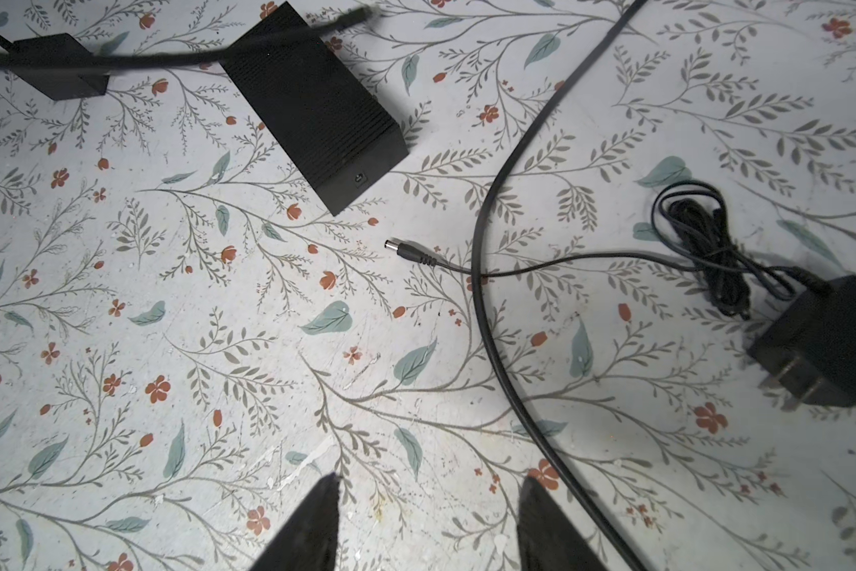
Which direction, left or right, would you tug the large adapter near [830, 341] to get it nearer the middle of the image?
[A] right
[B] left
[B]
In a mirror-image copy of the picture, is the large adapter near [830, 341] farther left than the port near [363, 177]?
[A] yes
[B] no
[A]
